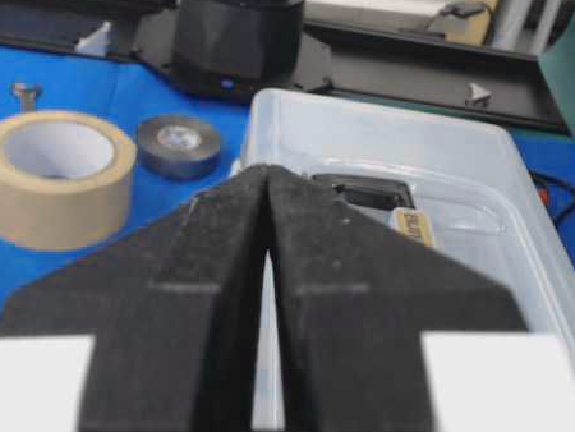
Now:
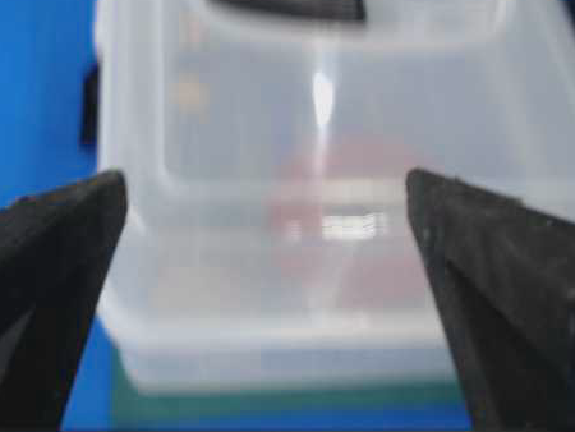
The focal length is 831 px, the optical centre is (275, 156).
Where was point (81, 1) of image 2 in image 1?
hidden
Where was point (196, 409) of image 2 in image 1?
out of view
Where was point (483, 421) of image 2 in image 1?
on the gripper
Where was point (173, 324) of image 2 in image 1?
out of view
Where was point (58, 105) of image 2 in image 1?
hidden
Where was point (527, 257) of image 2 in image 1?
on the gripper
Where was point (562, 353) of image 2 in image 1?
on the gripper
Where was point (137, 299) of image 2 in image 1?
out of view
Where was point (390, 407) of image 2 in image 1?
out of view
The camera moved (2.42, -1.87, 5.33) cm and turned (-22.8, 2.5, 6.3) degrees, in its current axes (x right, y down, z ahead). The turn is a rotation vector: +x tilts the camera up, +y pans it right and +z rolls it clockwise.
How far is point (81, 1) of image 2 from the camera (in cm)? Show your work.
Match in image 1: hidden, so can't triangulate
Depth by eye ≈ 49.1 cm
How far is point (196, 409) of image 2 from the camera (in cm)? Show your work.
Match in image 1: out of view, so can't triangulate
Depth by eye ≈ 35.2 cm
